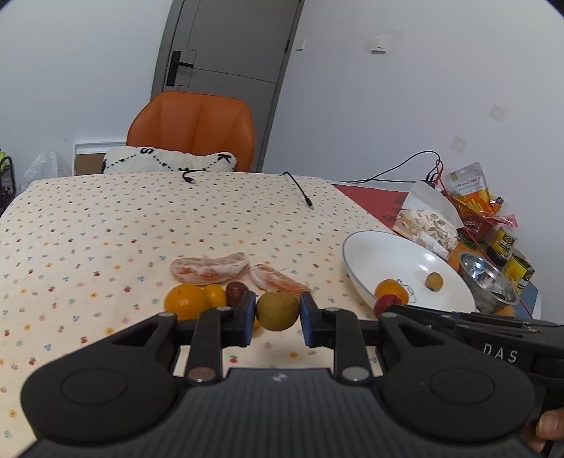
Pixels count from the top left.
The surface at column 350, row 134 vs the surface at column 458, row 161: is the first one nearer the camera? No
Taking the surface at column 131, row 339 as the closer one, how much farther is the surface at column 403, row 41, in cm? With the surface at column 131, row 339 set to zero depth, the surface at column 403, row 41 sits at 75.3 centimeters.
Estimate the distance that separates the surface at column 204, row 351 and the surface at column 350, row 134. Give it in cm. The surface at column 204, row 351 and the surface at column 350, row 134 sit about 129.8 centimeters from each other.
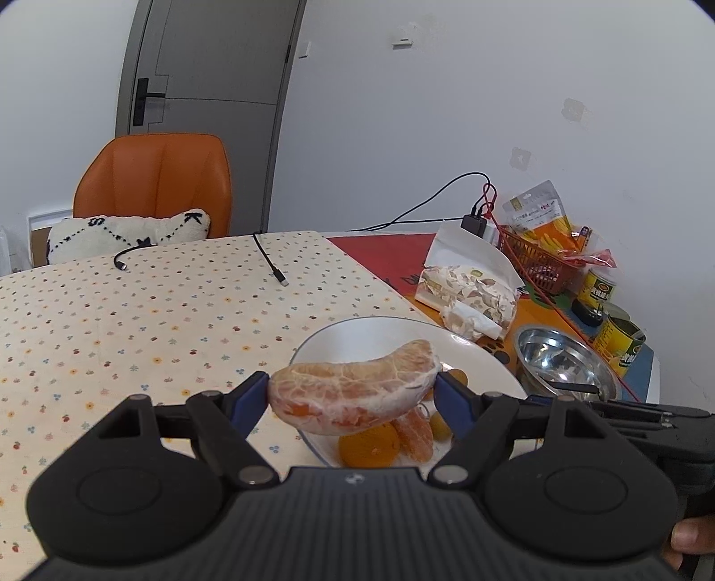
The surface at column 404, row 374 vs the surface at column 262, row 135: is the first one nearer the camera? Yes
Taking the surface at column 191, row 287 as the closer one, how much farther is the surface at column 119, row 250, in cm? With the surface at column 191, row 287 set to zero depth, the surface at column 119, row 250 sits at 27.0 centimeters.
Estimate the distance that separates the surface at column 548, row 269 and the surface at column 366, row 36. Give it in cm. The surface at column 548, row 269 and the surface at column 366, row 36 sit about 112.5 centimeters from each other.
